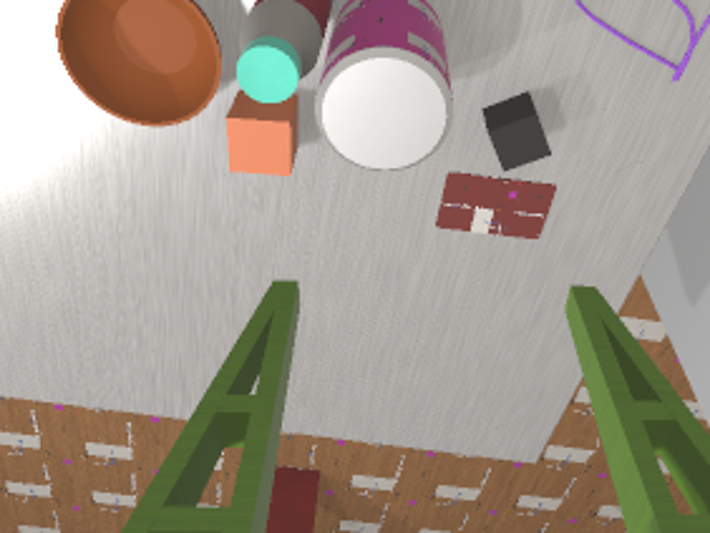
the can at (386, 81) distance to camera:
32.2 cm
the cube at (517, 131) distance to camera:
41.9 cm
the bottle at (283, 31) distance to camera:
31.4 cm
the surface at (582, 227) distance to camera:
51.0 cm
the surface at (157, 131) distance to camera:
47.6 cm
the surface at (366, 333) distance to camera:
60.4 cm
